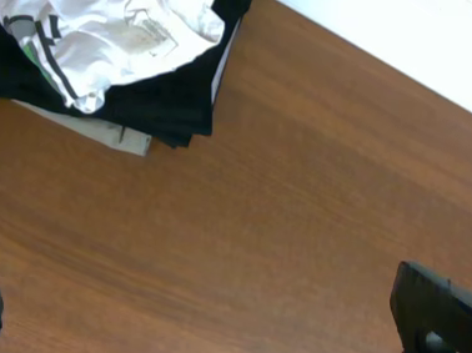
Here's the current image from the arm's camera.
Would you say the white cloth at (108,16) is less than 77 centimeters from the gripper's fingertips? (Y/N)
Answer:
Y
